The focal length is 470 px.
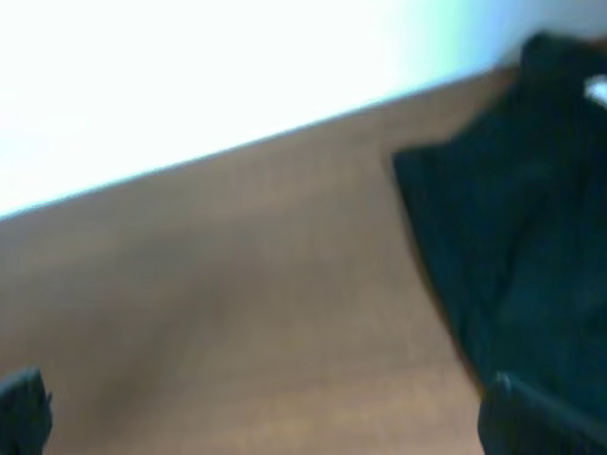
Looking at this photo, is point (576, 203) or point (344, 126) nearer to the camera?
point (576, 203)

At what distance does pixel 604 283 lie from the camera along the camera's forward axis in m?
0.435

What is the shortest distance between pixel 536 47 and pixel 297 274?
0.410 metres

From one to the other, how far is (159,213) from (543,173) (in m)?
0.485

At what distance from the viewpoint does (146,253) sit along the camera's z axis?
61.6 centimetres

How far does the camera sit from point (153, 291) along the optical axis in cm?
57.5

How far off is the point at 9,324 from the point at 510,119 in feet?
2.277

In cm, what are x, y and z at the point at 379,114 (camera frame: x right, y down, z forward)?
(10.6, -16.1, 67.0)

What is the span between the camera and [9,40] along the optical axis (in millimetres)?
545

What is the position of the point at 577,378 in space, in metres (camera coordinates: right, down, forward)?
(0.226, 0.126, 0.402)

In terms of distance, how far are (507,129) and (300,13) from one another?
28.5 centimetres

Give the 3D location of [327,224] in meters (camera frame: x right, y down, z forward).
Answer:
(0.029, -0.003, 0.579)

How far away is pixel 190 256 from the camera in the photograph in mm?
596

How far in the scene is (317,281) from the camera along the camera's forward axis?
0.535 metres

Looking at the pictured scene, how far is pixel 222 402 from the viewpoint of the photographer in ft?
1.562

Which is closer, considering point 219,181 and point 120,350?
point 120,350

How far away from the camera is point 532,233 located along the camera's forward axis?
19.06 inches

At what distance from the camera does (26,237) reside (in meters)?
0.686

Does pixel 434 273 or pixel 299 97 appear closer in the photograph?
pixel 434 273

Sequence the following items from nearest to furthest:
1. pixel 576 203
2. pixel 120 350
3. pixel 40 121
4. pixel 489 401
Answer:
pixel 489 401 → pixel 576 203 → pixel 120 350 → pixel 40 121

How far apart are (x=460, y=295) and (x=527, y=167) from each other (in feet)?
0.550

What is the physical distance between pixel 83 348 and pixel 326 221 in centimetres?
33.8

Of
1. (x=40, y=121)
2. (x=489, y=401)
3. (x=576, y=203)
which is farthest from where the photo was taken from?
(x=40, y=121)
